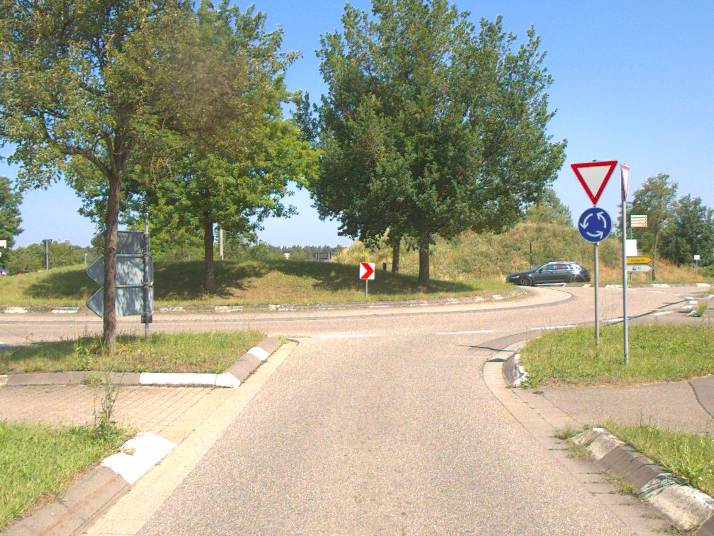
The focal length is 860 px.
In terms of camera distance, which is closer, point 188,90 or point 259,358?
point 188,90

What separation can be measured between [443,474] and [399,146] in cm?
2404

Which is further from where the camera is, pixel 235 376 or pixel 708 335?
pixel 708 335

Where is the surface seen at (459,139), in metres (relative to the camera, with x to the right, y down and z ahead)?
(3.46, -4.13, 29.09)

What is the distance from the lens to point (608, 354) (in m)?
13.7

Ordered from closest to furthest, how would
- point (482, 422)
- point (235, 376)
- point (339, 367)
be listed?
point (482, 422) → point (235, 376) → point (339, 367)

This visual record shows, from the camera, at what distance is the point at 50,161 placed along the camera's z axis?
388 inches

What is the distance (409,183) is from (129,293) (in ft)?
47.3

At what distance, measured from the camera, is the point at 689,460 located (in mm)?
6087

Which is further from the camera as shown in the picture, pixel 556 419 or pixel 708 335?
pixel 708 335

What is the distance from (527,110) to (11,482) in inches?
1012

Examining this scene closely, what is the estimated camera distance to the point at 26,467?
5.63 meters

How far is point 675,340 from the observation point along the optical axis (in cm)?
1628

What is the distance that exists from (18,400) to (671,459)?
7.01m

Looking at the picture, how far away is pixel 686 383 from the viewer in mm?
11991

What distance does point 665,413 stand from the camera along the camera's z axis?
9521 mm

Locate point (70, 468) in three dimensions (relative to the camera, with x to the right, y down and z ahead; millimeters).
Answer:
(-1880, 1254, 5659)

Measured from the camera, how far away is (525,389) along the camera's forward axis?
11.4 meters

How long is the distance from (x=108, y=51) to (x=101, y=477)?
666 cm

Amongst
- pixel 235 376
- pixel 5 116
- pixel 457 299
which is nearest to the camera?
pixel 5 116

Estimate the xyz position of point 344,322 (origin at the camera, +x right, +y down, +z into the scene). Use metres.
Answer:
(-0.31, 1.33, 22.06)

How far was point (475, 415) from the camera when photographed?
937 cm

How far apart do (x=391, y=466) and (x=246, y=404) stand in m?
3.37
